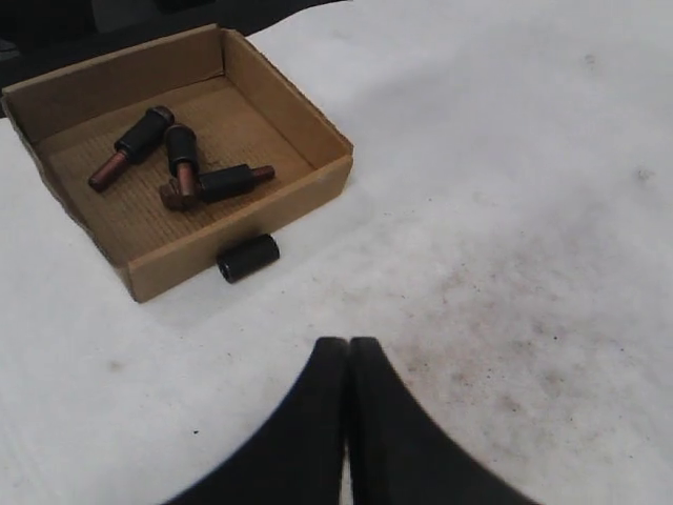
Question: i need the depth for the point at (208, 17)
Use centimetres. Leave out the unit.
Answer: 45.4

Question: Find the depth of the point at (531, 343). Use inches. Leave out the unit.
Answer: 12.6

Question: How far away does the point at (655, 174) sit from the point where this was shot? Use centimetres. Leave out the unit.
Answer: 43.1

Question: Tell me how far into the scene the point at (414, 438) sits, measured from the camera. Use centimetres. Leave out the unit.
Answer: 7.6

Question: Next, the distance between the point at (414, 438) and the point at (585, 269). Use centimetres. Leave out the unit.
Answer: 32.6

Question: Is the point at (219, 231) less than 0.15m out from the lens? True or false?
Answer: false

